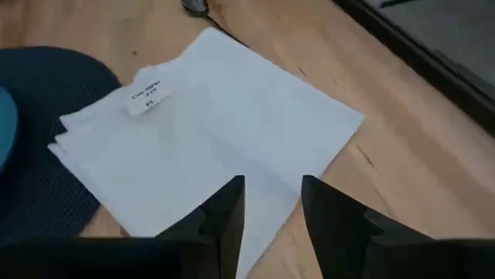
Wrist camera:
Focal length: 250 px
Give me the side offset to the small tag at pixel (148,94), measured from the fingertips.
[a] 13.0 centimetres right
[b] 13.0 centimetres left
b
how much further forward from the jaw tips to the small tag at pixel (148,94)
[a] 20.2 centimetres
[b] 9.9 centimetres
a
